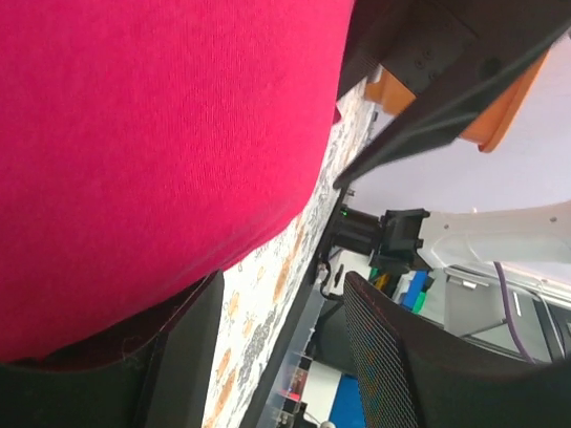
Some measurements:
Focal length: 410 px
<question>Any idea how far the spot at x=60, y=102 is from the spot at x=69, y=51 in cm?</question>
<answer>0.8 cm</answer>
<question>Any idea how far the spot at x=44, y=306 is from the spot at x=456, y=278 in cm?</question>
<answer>104.8 cm</answer>
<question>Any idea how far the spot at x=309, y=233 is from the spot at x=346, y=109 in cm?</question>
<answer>12.6 cm</answer>
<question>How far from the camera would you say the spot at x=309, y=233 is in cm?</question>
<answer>41.1 cm</answer>
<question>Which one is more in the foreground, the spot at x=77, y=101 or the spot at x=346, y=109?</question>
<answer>the spot at x=77, y=101</answer>
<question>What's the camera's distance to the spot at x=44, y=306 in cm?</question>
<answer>7.5 cm</answer>
